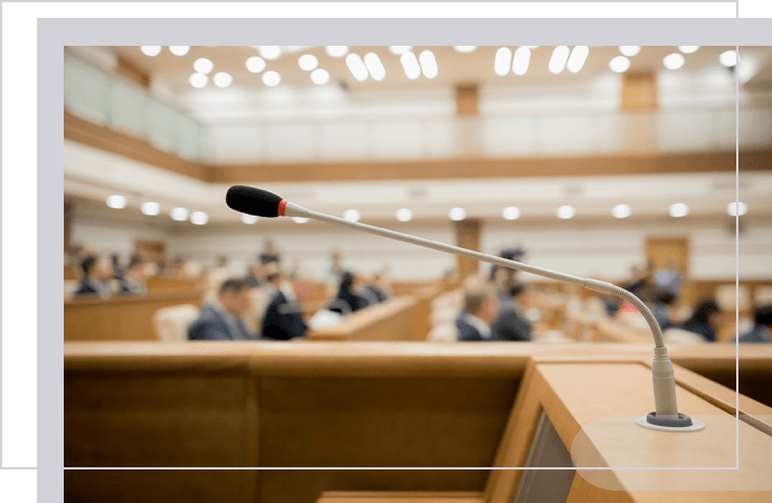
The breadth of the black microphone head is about 0.8 in.
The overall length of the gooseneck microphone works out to 16.3 in.
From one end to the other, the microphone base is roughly 2.1 in.
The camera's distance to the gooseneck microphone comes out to 20.0 in.
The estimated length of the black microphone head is 1.7 in.
